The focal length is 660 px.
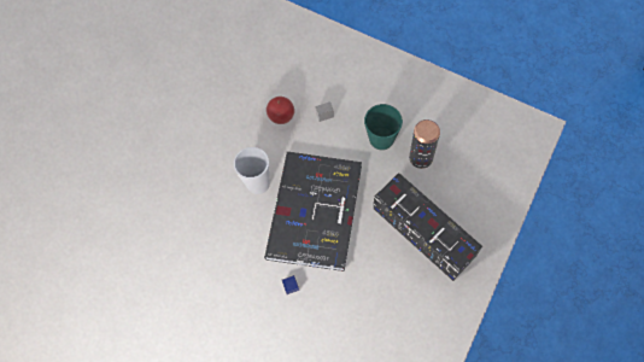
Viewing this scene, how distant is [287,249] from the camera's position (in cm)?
133.8

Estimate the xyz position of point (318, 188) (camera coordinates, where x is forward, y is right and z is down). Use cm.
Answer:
(138.6, -0.6, 1.6)

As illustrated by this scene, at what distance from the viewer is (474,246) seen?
4.157ft

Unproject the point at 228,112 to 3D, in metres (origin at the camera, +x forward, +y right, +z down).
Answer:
(1.488, -0.205, -0.150)

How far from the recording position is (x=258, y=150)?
1.331 m

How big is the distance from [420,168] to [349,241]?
225 millimetres

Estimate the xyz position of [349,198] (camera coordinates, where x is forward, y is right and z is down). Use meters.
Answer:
(1.374, 0.057, 0.036)

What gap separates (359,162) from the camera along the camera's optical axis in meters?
1.405

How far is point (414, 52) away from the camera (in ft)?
7.949

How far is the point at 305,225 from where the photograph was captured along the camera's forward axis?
1.356m

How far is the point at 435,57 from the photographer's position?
7.911 ft

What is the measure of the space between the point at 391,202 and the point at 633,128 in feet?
4.542

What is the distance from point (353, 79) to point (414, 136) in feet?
0.877

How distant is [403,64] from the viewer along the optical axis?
1.519 m

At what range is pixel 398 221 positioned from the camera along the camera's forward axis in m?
1.311

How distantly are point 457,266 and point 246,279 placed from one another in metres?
0.423

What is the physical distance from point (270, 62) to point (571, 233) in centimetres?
120.2
